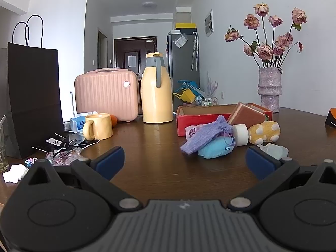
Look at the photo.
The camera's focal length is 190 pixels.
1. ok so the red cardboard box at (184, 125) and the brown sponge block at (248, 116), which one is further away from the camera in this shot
the red cardboard box
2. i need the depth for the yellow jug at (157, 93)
about 80.8 centimeters
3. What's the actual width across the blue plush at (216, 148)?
about 4.5 centimeters
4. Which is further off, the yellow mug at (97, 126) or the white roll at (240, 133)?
the yellow mug
